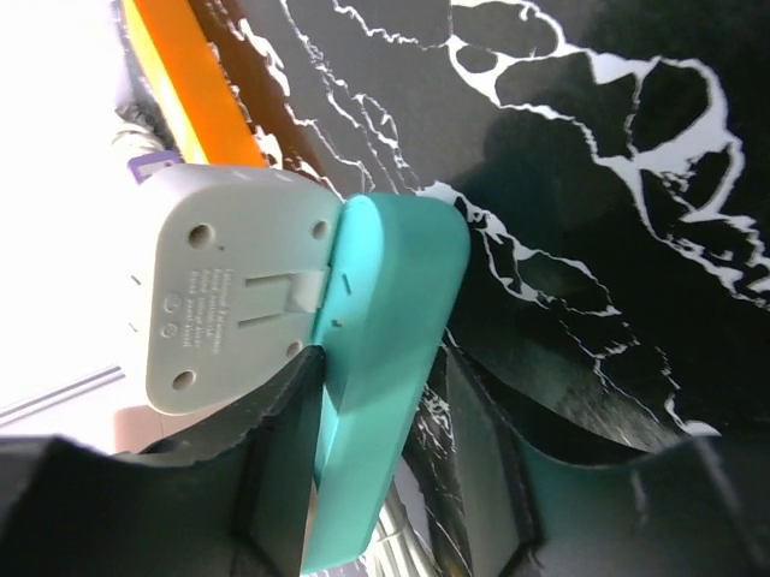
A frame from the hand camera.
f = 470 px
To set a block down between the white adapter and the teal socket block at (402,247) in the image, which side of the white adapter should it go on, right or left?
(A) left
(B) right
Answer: (B) right
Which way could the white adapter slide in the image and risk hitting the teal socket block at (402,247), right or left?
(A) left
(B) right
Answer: (B) right
